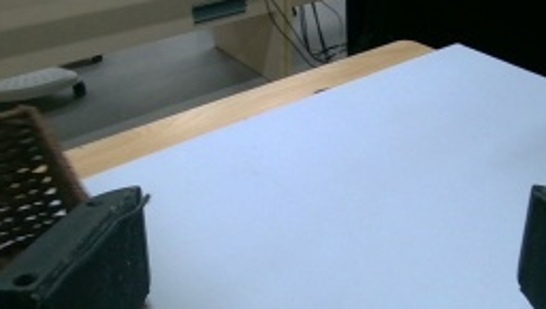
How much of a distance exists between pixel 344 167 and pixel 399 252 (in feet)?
0.407

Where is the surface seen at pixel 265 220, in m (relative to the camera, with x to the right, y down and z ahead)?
(-0.006, 0.059, 0.413)

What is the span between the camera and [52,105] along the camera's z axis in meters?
1.829

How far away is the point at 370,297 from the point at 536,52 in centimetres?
91.9

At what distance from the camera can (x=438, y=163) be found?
1.556ft

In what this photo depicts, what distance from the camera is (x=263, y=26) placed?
6.163 ft

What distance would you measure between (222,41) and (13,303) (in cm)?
220.4

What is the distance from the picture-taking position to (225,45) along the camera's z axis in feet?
7.126

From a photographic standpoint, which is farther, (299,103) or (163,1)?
(163,1)

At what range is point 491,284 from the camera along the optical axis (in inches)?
13.59

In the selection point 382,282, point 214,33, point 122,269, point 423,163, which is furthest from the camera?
point 214,33

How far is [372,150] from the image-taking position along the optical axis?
1.630 feet

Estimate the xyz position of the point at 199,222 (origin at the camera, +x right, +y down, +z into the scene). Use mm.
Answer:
(-65, 61, 412)

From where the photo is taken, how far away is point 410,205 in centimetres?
42.3

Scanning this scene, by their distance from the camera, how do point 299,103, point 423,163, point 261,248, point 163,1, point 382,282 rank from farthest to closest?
1. point 163,1
2. point 299,103
3. point 423,163
4. point 261,248
5. point 382,282

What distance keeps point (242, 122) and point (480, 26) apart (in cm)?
84.8

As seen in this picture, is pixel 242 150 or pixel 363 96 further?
pixel 363 96

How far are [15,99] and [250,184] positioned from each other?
1602 mm

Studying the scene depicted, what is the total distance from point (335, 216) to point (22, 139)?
0.262m

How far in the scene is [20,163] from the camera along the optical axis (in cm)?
36.3

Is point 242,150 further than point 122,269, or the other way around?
point 242,150

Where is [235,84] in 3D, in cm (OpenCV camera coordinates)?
(-15.2, -28.8, 193.9)

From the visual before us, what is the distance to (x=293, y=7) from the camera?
5.675 ft
